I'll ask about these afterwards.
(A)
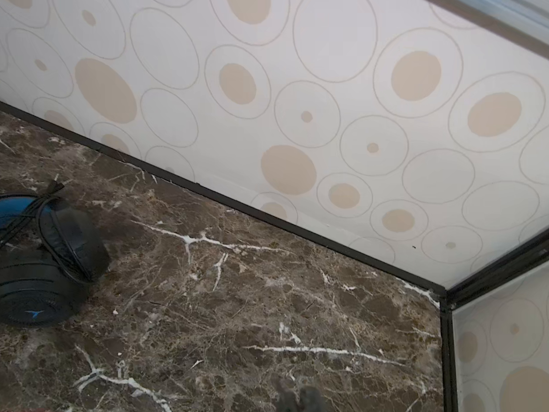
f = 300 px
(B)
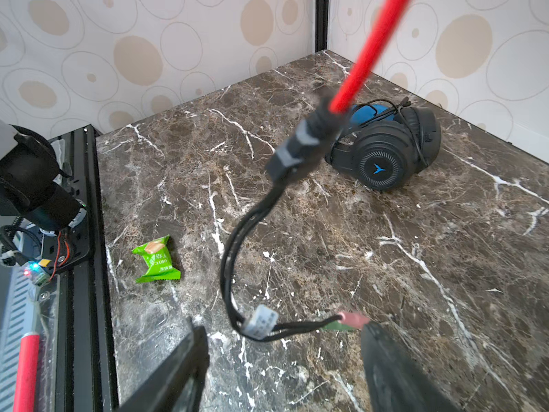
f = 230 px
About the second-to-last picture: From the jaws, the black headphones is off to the left as seen in the photo.
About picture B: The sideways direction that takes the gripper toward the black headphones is right.
